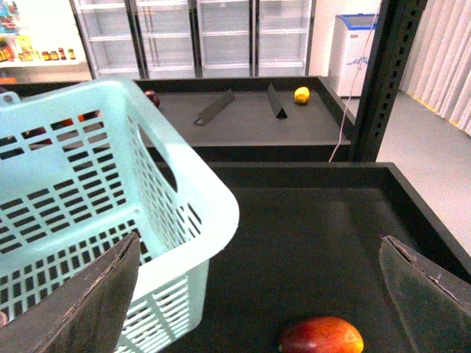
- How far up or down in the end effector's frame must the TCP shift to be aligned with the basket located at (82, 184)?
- down by 13.2 centimeters
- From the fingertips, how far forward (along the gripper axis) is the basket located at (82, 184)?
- approximately 26.0 centimeters
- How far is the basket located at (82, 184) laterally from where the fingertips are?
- left by 21.5 centimeters
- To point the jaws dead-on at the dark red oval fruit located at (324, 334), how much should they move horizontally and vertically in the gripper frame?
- right by 11.4 centimeters / down by 31.4 centimeters
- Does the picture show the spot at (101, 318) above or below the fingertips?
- below
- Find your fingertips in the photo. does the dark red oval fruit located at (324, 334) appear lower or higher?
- lower
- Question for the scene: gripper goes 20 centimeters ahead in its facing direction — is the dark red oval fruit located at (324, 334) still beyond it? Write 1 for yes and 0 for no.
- 0
